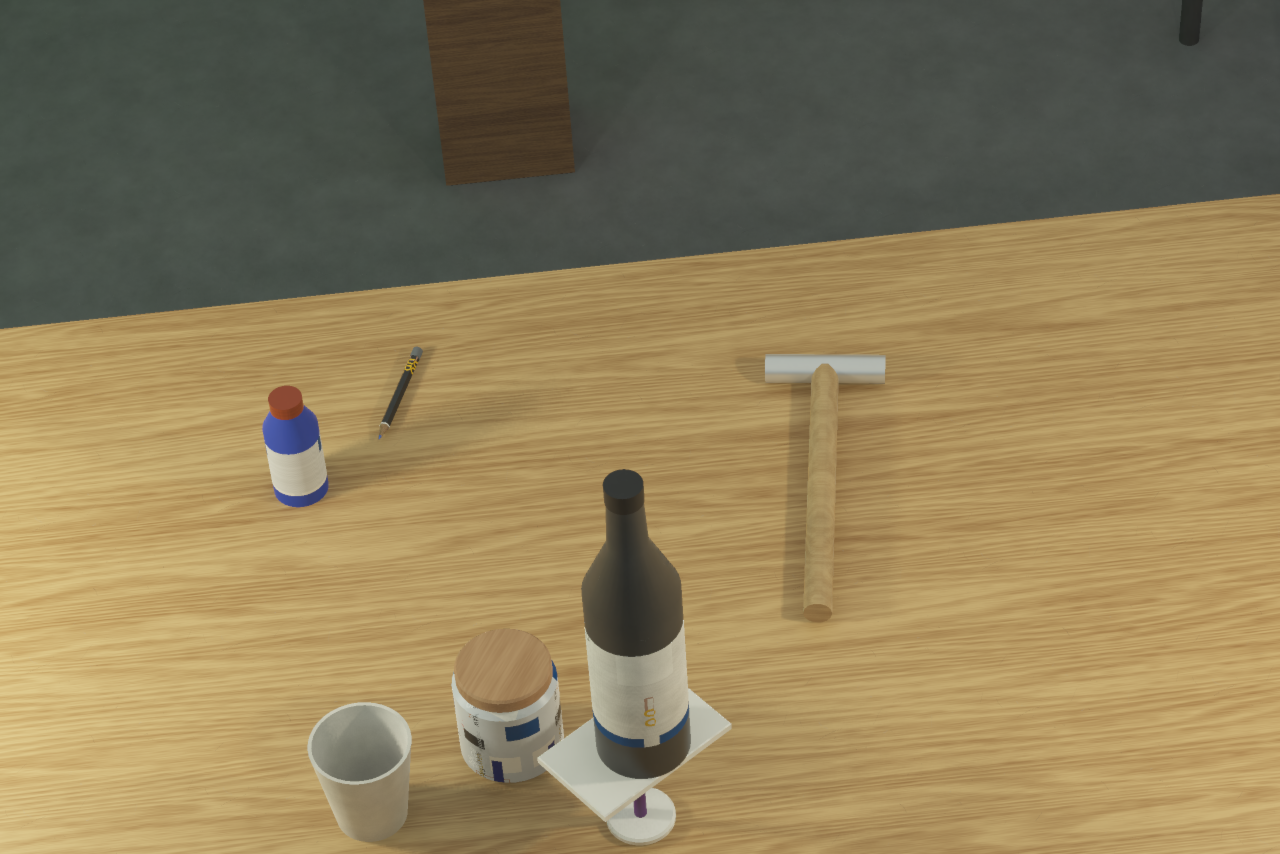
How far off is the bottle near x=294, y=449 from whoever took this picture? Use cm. 288 centimeters.
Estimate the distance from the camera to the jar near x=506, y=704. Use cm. 263 centimeters.
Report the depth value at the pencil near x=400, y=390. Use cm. 302 centimeters.
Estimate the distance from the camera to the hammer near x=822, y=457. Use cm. 291 centimeters.
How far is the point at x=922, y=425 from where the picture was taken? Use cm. 297 centimeters.
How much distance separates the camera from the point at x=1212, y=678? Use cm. 275 centimeters.
